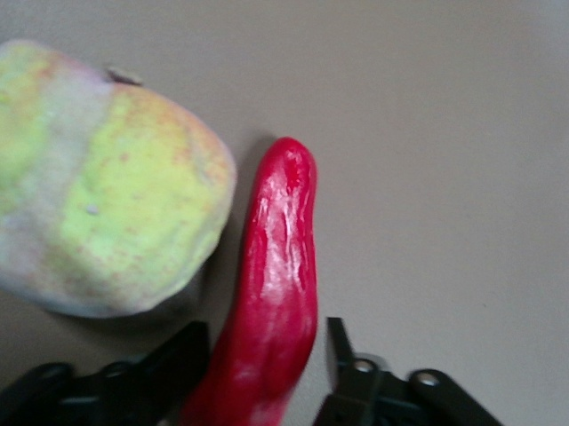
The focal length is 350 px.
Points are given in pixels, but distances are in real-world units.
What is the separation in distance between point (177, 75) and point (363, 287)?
132 mm

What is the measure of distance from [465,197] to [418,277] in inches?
2.50

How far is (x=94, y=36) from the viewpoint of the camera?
12.6cm

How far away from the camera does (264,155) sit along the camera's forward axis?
0.14m

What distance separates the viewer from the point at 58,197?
7.6 centimetres

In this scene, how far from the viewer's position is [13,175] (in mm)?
73

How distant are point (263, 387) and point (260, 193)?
0.07 m

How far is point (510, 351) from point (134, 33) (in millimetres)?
288

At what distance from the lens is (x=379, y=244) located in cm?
18.4

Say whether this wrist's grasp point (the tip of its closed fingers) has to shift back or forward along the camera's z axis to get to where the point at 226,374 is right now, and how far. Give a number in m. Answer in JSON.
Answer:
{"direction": "back", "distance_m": 0.036}

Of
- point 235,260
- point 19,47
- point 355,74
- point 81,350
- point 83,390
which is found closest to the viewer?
point 19,47

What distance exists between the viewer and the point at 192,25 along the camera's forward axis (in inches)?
5.59

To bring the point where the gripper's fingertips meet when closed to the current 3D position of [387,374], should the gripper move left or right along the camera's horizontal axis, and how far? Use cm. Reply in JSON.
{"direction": "right", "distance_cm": 4.5}

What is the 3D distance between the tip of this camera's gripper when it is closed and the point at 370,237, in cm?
7.6

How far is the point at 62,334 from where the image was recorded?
4.73 inches

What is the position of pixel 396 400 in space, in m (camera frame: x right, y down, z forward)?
(0.034, 0.056, 0.105)

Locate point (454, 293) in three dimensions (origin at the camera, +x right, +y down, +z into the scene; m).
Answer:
(0.103, 0.047, 0.210)

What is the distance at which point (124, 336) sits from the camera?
12.9cm

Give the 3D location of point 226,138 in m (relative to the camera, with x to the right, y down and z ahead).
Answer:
(-0.026, -0.033, 0.147)

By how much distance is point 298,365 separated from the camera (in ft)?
0.45

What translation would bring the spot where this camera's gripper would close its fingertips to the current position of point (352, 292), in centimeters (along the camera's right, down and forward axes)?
(4.4, -2.4, 1.1)

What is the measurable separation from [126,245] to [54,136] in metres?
0.03

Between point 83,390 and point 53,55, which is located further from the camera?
point 83,390

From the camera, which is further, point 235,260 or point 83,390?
point 235,260

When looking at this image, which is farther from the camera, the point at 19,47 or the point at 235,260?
the point at 235,260

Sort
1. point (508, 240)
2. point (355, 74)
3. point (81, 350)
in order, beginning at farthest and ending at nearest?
point (508, 240), point (355, 74), point (81, 350)

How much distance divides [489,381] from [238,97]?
23.5 cm
